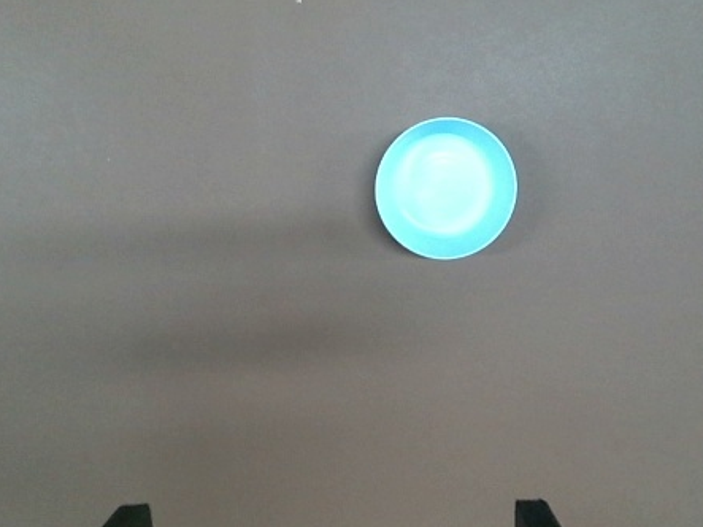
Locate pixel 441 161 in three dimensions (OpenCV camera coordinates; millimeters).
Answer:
(82, -92, 553)

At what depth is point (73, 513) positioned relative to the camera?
66.4 centimetres

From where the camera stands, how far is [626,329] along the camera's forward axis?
0.57m

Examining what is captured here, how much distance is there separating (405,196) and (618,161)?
7.55 inches

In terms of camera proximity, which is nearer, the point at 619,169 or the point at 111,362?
the point at 619,169

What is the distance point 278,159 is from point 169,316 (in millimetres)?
190

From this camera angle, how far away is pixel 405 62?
1.773 ft

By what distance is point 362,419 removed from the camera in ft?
2.01

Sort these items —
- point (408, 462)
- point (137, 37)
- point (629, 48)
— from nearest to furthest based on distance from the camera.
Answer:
point (629, 48) → point (137, 37) → point (408, 462)

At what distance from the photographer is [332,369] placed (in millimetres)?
605

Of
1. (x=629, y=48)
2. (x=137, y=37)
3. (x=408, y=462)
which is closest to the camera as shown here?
(x=629, y=48)

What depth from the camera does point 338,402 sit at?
24.05 inches

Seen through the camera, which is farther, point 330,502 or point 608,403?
point 330,502

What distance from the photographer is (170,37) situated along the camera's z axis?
55.4 centimetres

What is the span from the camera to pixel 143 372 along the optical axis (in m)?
0.62

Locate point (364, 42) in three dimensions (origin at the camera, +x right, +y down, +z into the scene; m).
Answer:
(0.011, -0.192, 0.540)

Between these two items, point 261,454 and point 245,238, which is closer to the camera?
point 245,238

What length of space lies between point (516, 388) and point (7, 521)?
1.869 feet

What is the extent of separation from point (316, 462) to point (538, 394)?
23.5cm

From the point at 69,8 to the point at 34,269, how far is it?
0.801 feet

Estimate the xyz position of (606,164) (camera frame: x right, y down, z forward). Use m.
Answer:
(0.228, -0.088, 0.542)

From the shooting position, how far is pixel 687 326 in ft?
1.85

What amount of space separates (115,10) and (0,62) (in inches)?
4.67
